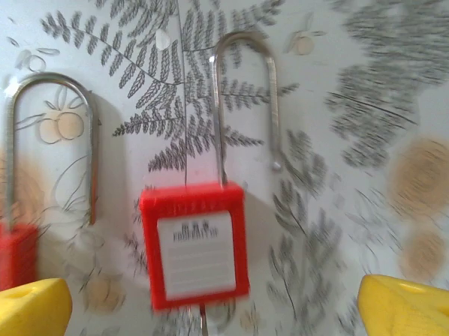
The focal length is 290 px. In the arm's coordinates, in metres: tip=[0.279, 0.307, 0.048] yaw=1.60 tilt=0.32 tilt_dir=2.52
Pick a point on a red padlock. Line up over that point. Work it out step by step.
Red padlock: at (196, 243)
Going straight down, the gripper lands at: (204, 265)
Gap right in the picture ≈ -0.003 m
Gap up in the picture ≈ 0.008 m
Picture right, in the arm's axes = (cos(yaw), sin(yaw)) = (cos(1.60), sin(1.60)) = (-0.029, 1.000)
Picture up, in the arm's axes = (-sin(yaw), cos(yaw)) = (-1.000, -0.029)
Move = gap right × picture right + gap up × picture up = -0.003 × (-0.029, 1.000) + 0.008 × (-1.000, -0.029) = (-0.008, -0.003) m
Target = tip + move = (0.279, 0.307) + (-0.008, -0.003) = (0.271, 0.304) m
Distance to move = √((-0.008)² + (-0.003)²) = 0.009 m
Already lined up (within 0.02 m)? 0.009 < 0.02, so yes
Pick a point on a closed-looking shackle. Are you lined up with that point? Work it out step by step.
Closed-looking shackle: at (47, 143)
Going straight down, the gripper lands at: (204, 265)
Gap right in the picture ≈ -0.057 m
Gap up in the picture ≈ 0.047 m
Picture right, in the arm's axes = (cos(yaw), sin(yaw)) = (cos(1.60), sin(1.60)) = (-0.029, 1.000)
Picture up, in the arm's axes = (-sin(yaw), cos(yaw)) = (-1.000, -0.029)
Move = gap right × picture right + gap up × picture up = -0.057 × (-0.029, 1.000) + 0.047 × (-1.000, -0.029) = (-0.045, -0.058) m
Target = tip + move = (0.279, 0.307) + (-0.045, -0.058) = (0.234, 0.249) m
Distance to move = √((-0.045)² + (-0.058)²) = 0.073 m
Lined up (within 0.02 m)? 0.073 ≥ 0.02, so no
